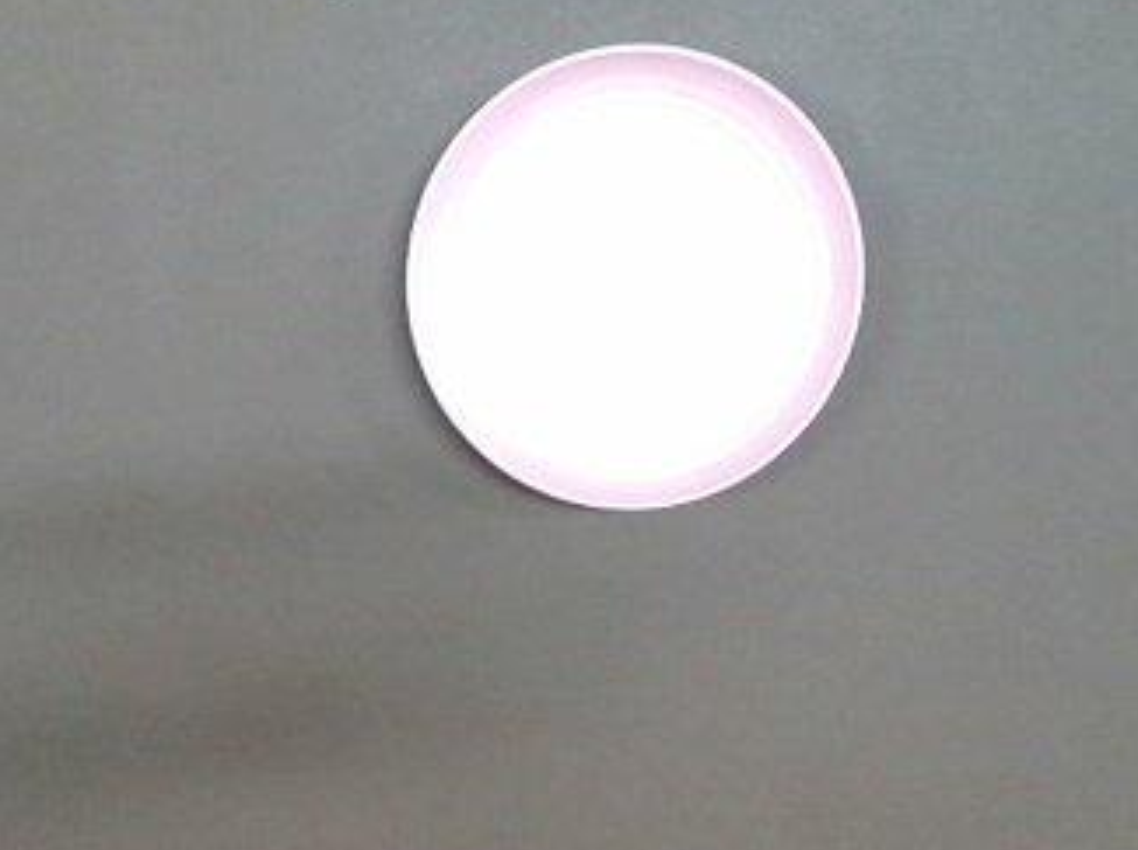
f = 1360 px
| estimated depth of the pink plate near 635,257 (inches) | 23.2 |
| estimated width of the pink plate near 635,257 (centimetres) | 19.4 |
